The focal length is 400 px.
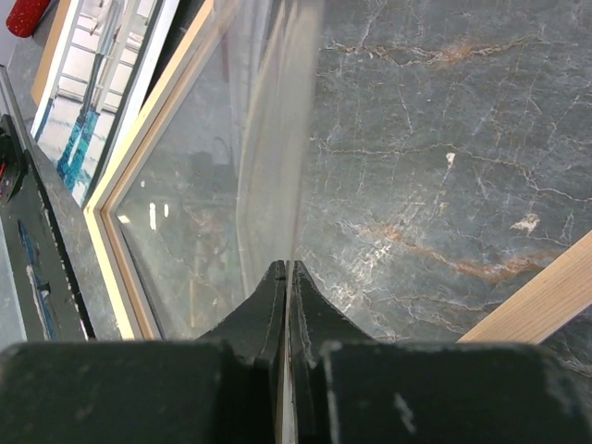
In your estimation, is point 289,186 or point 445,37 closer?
point 445,37

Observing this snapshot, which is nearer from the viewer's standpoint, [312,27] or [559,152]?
[559,152]

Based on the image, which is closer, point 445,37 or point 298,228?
point 445,37

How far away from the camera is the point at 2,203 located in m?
0.638

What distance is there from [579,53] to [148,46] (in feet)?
1.207

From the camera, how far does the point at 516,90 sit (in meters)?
0.186

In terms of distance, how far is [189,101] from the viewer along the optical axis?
0.356m

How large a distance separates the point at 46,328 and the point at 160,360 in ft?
1.705

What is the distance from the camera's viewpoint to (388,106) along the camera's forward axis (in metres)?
0.228

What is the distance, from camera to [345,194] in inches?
9.30

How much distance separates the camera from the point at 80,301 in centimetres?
42.9

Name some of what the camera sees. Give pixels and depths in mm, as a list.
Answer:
- sheet (271, 139): 281 mm

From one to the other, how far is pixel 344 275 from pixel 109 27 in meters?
0.432

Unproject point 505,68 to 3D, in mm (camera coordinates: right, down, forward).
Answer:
(100, -73, 191)

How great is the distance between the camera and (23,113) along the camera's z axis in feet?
2.207

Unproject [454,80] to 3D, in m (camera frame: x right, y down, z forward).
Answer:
(0.082, -0.073, 0.206)

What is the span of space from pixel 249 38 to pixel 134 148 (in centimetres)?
15.1

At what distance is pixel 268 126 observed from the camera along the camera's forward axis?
28.5 cm
